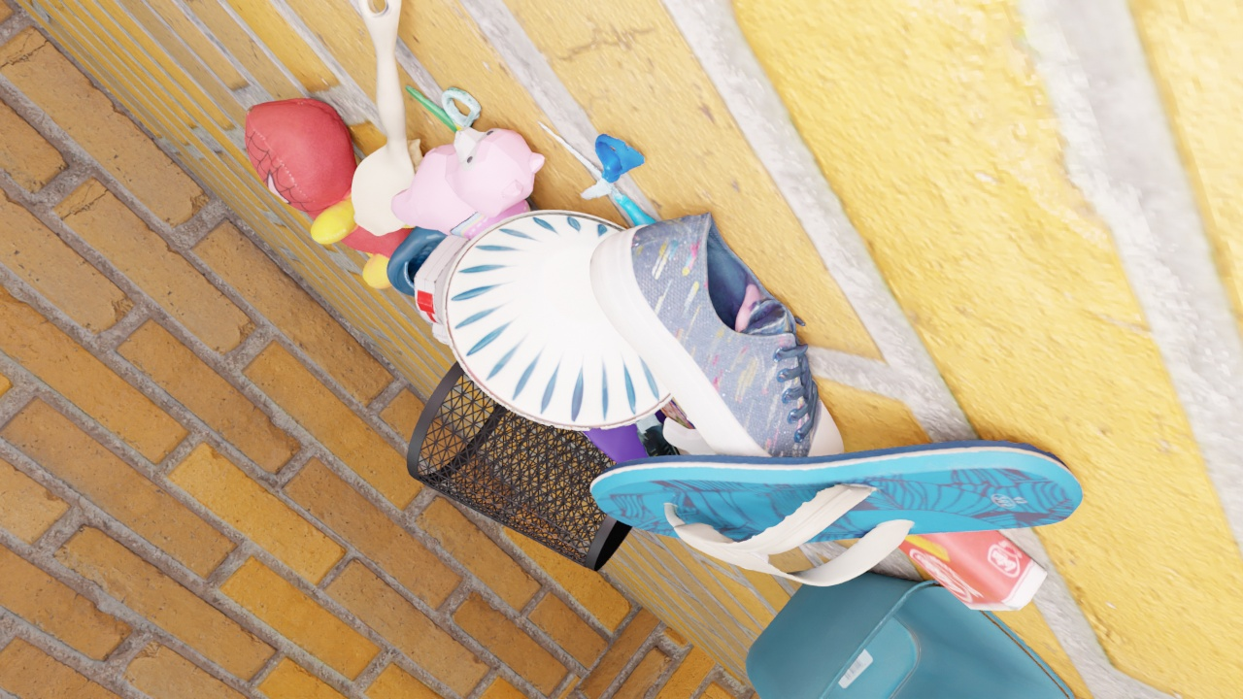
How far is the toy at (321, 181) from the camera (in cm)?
91.6
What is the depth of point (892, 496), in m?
0.50
